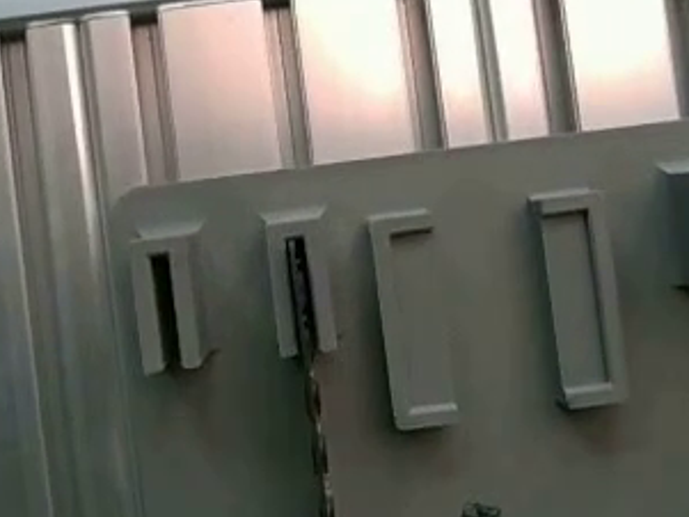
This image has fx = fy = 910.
Length of the straight line joining the grey holder plate seen at [662, 447] and the point at [568, 234]? A rough figure will do.
7cm
What is the distance between the camera and the grey holder plate seen at [662, 447]? A rough figure will do.
27cm
Please report the distance between the lens and the point at [33, 408]. A rough figure will do.
26cm
What is the true 3D distance from the point at [33, 408] to the point at [440, 259]? A rough figure will do.
13cm
Estimate the camera's range to the point at [408, 115]. A rough figure will do.
26cm
Work out how far the point at [447, 115] is from the point at [175, 390]. A rough figure will do.
11cm
At what distance from the camera does the point at [662, 271] appear? A rough figure will do.
27cm
The point at [568, 234] closer than 10cm to the lens?
no
